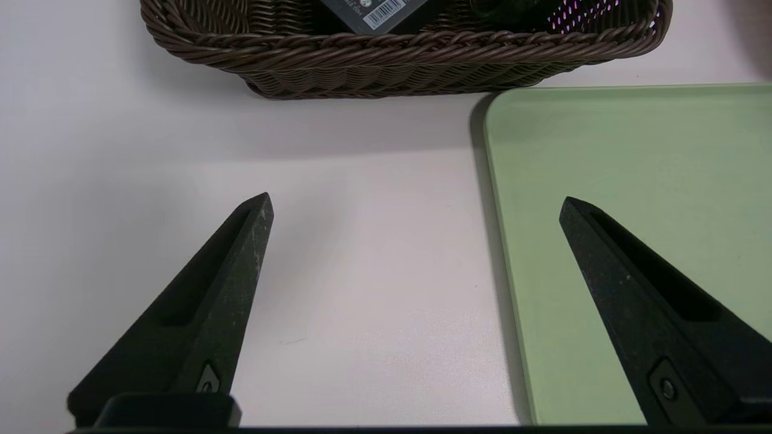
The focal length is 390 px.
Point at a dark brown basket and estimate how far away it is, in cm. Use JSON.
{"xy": [245, 37], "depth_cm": 19.4}
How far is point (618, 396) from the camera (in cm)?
26.4
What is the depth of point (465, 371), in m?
0.259
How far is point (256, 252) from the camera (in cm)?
10.9
